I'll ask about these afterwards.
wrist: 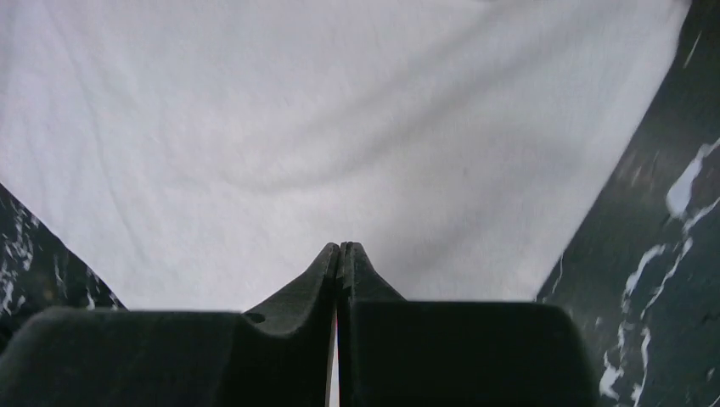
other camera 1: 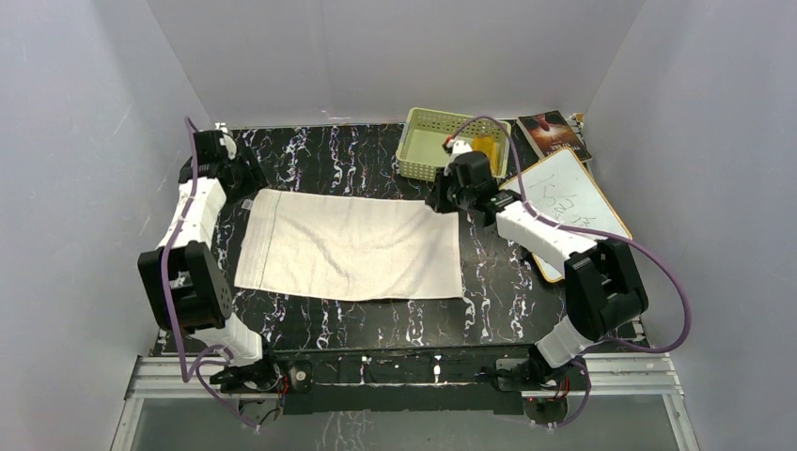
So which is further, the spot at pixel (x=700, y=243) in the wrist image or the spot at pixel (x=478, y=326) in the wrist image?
The spot at pixel (x=700, y=243) in the wrist image
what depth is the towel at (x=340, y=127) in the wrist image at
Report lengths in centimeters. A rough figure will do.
23 cm
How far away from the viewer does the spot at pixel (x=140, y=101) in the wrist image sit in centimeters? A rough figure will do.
29 cm
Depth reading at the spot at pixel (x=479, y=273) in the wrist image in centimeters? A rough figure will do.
20 cm
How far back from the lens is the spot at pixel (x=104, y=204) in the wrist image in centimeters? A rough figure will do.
32 cm
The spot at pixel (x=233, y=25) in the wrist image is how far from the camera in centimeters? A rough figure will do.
25 cm
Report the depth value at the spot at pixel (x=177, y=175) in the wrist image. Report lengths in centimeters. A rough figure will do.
28 cm
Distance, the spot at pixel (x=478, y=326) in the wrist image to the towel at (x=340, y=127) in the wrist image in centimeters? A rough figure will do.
20 cm
